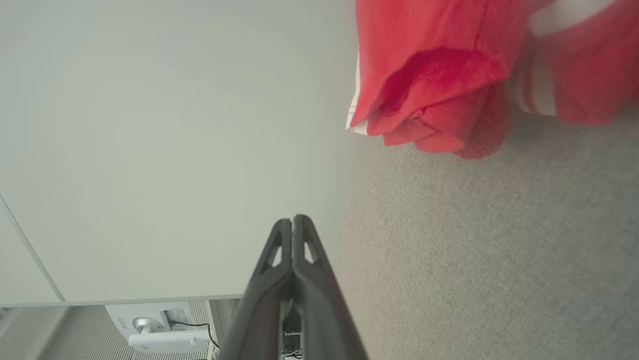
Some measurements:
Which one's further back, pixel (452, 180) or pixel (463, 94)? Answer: Pixel (452, 180)
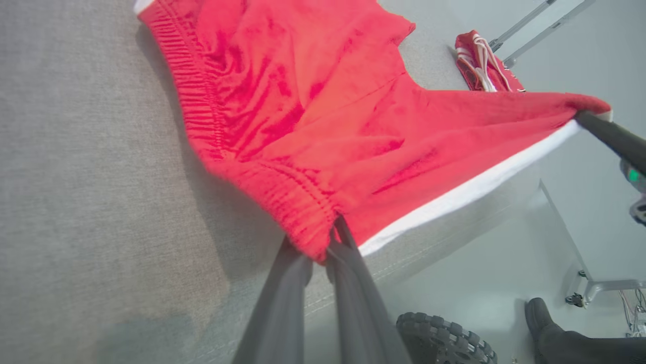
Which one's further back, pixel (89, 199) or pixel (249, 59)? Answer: Pixel (249, 59)
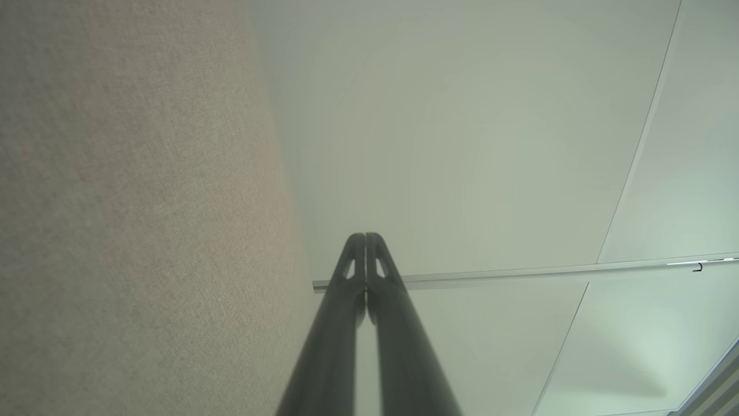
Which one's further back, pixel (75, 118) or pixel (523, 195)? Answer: Pixel (523, 195)
